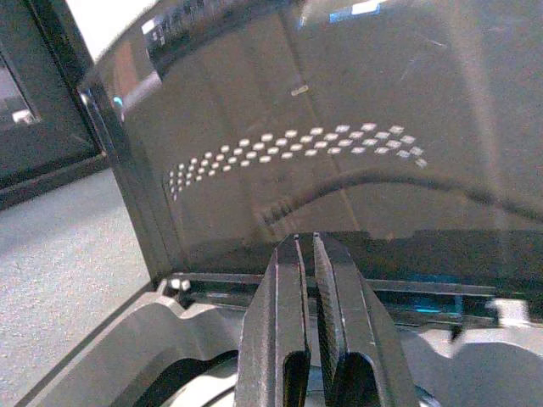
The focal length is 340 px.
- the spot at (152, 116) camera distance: 34.8 centimetres
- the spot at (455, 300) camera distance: 25.9 centimetres
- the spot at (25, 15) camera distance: 48.9 centimetres
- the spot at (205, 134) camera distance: 32.7 centimetres
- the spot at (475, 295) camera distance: 24.9 centimetres
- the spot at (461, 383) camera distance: 24.8 centimetres
